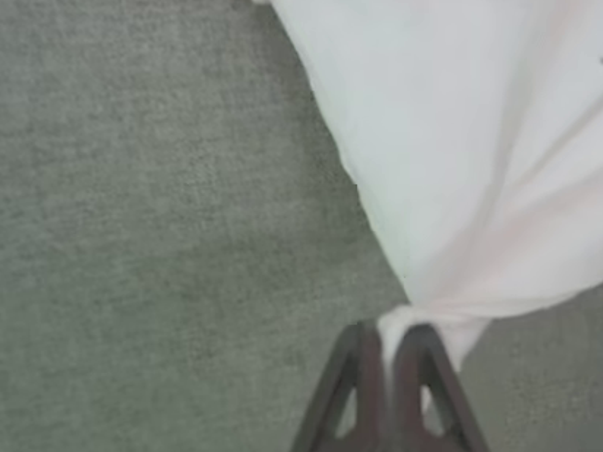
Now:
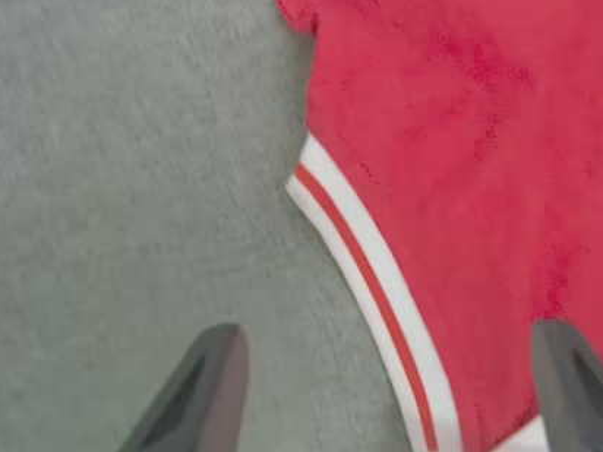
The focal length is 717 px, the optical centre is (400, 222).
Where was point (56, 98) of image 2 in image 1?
out of view
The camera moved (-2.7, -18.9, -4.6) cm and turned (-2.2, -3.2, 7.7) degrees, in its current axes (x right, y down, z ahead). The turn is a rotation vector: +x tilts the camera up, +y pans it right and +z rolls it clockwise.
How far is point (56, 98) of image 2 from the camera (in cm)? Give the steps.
Match in image 1: out of view, so can't triangulate
Depth by eye ~ 18.9 cm
